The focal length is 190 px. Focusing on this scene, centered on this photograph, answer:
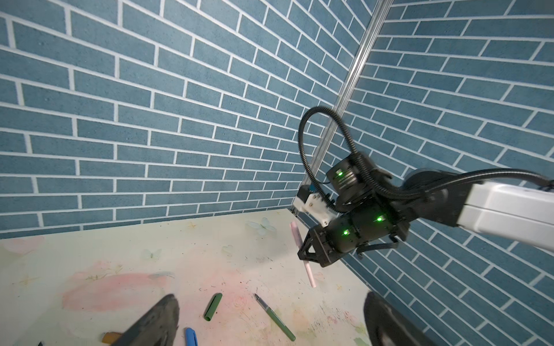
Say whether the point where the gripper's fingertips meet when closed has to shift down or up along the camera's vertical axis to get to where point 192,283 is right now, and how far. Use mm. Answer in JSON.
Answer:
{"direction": "down", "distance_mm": 153}

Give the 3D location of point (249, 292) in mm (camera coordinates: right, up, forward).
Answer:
(-50, -239, 483)

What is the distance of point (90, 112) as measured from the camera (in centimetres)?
37.9

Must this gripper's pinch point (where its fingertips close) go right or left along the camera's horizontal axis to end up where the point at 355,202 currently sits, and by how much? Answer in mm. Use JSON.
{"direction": "right", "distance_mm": 127}

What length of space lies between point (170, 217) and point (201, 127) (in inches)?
10.85

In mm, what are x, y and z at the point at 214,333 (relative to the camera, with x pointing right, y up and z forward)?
(-107, -263, 380)

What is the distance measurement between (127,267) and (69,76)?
36.0 centimetres

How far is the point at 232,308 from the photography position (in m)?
0.436

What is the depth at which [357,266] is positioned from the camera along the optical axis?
75.1 cm

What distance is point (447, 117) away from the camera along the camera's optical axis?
55.0cm

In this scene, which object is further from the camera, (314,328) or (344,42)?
(344,42)

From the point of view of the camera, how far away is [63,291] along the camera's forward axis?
1.158ft

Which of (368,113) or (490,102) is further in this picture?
(368,113)

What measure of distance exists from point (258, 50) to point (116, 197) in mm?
501

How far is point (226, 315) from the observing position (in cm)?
41.8

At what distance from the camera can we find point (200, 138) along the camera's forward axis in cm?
53.1

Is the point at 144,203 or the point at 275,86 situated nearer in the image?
the point at 144,203

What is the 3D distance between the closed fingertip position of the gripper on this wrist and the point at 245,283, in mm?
447

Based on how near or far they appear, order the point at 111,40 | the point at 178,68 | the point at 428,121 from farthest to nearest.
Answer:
the point at 428,121 → the point at 178,68 → the point at 111,40

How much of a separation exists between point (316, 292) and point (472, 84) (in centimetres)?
67.3

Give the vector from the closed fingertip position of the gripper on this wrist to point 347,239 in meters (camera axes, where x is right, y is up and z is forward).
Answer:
(0.118, -0.021, 0.199)

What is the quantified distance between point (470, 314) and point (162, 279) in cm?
80.0

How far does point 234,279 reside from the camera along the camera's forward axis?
0.501 meters

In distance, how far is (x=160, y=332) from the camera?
0.077 metres

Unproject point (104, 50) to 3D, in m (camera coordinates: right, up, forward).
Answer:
(-0.296, 0.236, 0.350)

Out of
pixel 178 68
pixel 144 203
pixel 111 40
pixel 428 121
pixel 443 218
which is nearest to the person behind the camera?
pixel 443 218

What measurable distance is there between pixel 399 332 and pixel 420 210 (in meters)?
0.211
